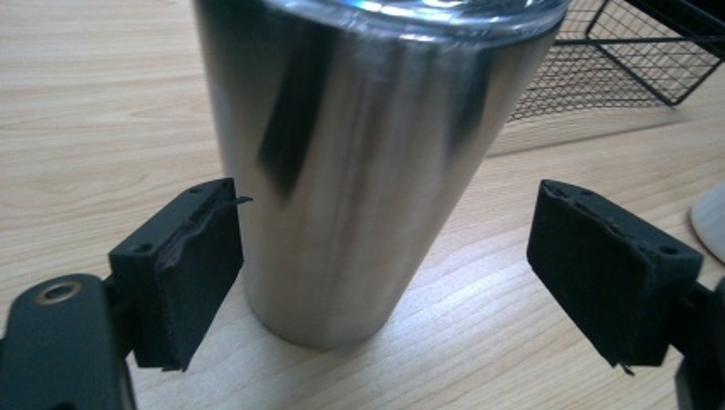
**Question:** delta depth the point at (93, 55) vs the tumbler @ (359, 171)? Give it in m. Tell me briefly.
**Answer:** Around 0.209 m, I think.

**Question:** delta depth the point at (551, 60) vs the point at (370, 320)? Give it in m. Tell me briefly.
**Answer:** Around 0.245 m, I think.

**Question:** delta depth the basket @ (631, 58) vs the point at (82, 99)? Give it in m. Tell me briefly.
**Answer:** Around 0.186 m, I think.

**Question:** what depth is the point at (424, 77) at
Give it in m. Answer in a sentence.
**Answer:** The point at (424, 77) sits about 0.066 m away.

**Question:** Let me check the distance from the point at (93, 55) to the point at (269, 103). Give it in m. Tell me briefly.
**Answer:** About 0.310 m.

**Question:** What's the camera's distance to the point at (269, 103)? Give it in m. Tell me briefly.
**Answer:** 0.077 m or so.

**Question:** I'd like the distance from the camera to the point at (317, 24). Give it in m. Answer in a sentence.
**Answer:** The point at (317, 24) sits about 0.061 m away.

